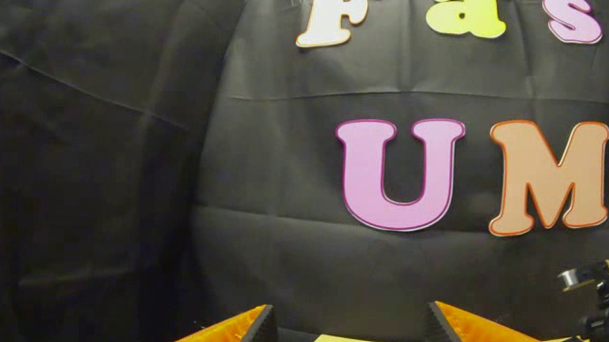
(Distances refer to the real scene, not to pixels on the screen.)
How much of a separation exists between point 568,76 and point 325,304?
0.920m

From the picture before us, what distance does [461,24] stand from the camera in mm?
668

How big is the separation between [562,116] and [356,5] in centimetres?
72.9

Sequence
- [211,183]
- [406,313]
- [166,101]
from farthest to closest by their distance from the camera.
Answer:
[211,183] > [166,101] > [406,313]

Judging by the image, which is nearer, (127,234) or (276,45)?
(127,234)

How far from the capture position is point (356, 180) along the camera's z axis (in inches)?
28.28

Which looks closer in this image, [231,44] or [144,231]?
[144,231]

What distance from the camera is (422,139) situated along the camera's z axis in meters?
0.657

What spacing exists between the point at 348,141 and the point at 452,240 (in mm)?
373

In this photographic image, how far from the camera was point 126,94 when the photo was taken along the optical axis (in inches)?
22.67

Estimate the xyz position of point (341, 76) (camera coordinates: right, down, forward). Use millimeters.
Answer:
(96, -298, 795)

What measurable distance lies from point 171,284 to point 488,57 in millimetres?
1085

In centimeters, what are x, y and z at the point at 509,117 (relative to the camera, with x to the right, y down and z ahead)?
(47.2, -14.2, 57.4)

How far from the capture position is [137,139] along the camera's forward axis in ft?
2.060

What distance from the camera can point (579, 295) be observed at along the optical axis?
43.4 centimetres

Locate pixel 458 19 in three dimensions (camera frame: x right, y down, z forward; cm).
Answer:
(42.0, -49.6, 67.5)

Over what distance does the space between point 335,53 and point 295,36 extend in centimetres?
18.1

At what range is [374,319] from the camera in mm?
647

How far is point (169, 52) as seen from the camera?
2.281 feet

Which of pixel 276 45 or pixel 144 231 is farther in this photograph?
pixel 276 45

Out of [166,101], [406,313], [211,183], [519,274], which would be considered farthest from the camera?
[211,183]

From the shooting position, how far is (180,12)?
2.282 ft

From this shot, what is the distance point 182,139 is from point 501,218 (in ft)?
2.748
